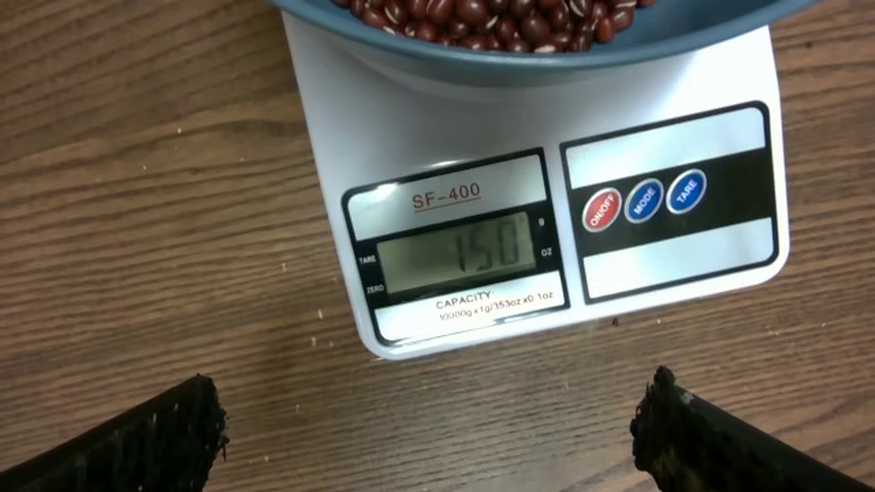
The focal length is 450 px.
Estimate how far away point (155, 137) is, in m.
0.167
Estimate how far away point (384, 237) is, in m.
0.149
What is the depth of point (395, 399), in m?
0.173
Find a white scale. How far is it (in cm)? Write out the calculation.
Pixel: (557, 205)
Endpoints: (323, 190), (777, 98)
Apparent span = √((777 - 323)² + (190 - 98)²) = 463 px
True span ≈ 15.1 cm
Depth = focal length · true span / apparent span = 450 · 15.1 / 463 = 14.7 cm
